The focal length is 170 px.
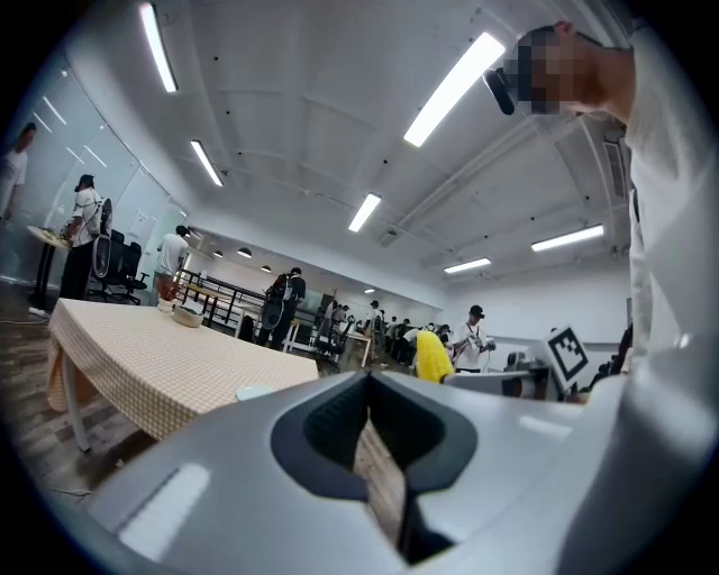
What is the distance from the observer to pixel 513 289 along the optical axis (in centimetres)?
347.2

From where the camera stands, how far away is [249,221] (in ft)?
12.045

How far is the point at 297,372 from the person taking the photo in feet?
2.646

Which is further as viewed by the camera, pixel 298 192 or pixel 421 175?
pixel 298 192

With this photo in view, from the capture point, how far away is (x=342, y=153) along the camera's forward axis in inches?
99.78

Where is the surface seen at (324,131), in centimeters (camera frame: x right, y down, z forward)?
(-61.9, -249.8, 215.6)

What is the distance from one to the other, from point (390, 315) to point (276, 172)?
208.35 inches

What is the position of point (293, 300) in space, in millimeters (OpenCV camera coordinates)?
(-1040, 230, 2460)

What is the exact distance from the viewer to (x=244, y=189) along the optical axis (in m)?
3.570

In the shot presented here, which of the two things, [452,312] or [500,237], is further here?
[452,312]

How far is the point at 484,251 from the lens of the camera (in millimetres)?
3507

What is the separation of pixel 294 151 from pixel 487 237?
4279mm

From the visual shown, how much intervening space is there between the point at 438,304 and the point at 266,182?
19.781 ft

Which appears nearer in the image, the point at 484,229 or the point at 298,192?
the point at 484,229

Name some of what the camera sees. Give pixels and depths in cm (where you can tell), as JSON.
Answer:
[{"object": "plate", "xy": [256, 391], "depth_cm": 47.1}, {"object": "corn cob", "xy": [431, 355]}]

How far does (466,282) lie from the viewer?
15.910 feet

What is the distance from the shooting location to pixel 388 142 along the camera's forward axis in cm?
208.7

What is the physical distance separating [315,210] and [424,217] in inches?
108.85
